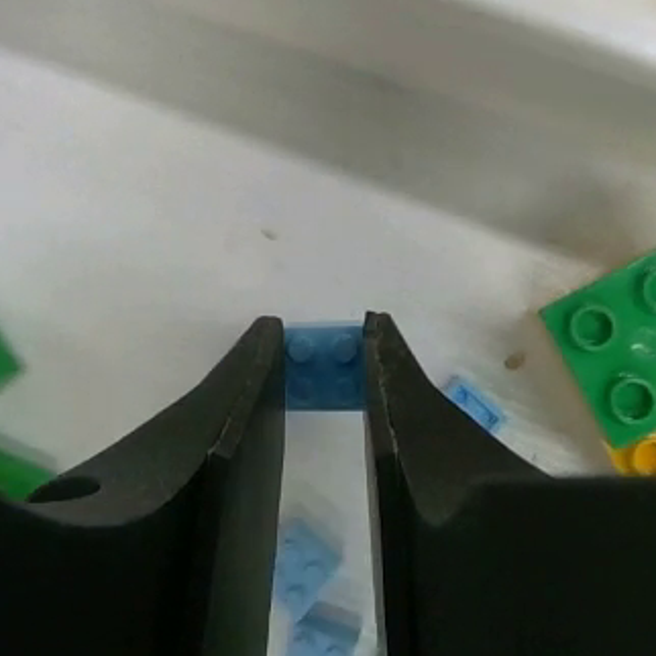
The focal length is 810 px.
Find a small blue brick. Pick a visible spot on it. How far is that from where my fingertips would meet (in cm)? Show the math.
Where the fingertips would meet: pixel (326, 334), depth ≈ 14.9 cm
Small blue brick: pixel (324, 369), depth ≈ 14.2 cm
Ahead = object depth - fingertip depth = 14.2 - 14.9 = -0.7 cm
Right of the fingertips ≈ 0.0 cm
Down from the fingertips ≈ 0.5 cm
Straight-line distance = √(ahead² + right² + down²) = √((-0.7)² + 0.0² + 0.5²) = 0.9 cm
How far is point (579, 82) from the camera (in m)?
0.14
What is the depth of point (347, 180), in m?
0.21
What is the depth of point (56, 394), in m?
0.22
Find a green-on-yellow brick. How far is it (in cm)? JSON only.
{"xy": [650, 357], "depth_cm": 15.7}
